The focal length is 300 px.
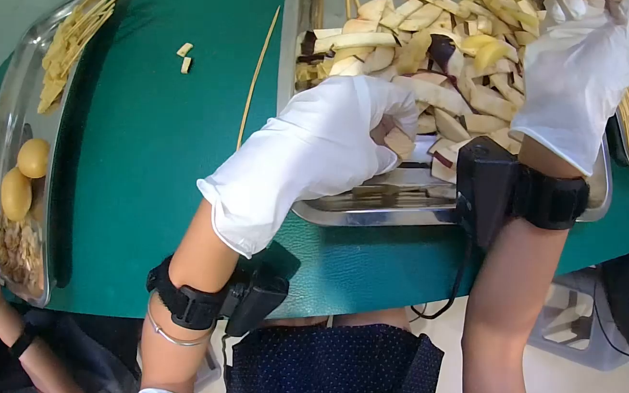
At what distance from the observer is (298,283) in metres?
0.261

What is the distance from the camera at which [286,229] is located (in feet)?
0.876

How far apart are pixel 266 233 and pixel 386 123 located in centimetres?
12.6

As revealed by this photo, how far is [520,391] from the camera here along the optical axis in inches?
6.81

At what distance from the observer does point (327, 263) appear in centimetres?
26.0

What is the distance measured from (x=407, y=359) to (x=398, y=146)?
337mm

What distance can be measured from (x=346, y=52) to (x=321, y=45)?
2.5 cm

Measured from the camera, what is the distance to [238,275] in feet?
0.732

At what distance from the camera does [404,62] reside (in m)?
0.240

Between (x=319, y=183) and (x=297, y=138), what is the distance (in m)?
0.027

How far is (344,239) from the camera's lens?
258 mm

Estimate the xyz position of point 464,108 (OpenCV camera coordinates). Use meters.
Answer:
(0.137, -0.085, 0.243)

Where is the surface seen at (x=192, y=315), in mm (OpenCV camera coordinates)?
(-86, 80, 181)

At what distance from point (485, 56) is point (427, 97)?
0.080 m

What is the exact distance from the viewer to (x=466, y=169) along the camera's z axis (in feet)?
0.532

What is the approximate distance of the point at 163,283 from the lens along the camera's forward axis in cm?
17.9

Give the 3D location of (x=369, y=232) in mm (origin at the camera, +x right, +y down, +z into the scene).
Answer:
(48, 32, 257)
